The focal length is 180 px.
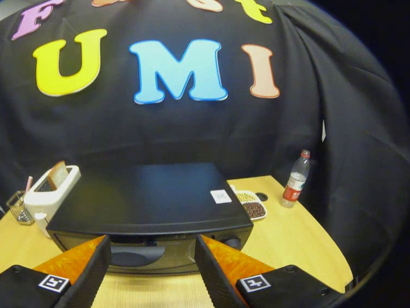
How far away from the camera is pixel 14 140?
0.402 meters

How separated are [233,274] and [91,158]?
68.8 centimetres

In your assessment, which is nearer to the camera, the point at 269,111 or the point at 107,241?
the point at 107,241

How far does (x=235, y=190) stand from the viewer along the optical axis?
620mm

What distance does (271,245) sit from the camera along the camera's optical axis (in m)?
0.361

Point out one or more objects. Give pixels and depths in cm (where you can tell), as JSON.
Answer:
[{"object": "small wire holder", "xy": [20, 208]}, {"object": "toaster oven", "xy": [152, 202], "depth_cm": 24.7}, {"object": "knob", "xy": [231, 242]}, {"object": "plastic bottle", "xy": [296, 179], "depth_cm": 49.4}, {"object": "white toaster", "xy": [50, 194], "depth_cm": 24.6}]

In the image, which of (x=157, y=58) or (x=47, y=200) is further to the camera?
(x=157, y=58)

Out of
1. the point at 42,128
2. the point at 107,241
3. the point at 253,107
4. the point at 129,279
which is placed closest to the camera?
the point at 107,241

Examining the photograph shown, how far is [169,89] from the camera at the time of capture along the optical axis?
2.013 feet

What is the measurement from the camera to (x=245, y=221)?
0.223 meters

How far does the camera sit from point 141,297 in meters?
0.191

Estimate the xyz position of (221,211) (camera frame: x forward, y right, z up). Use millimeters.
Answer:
(239, 27, -94)

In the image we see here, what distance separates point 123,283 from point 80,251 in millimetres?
245

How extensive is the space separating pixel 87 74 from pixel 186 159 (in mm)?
565

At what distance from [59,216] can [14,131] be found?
2.164 ft

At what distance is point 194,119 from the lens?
26.95 inches

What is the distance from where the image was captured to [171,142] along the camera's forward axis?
68.3 centimetres

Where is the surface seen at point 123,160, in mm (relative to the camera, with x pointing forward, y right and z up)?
(635, -317, -29)
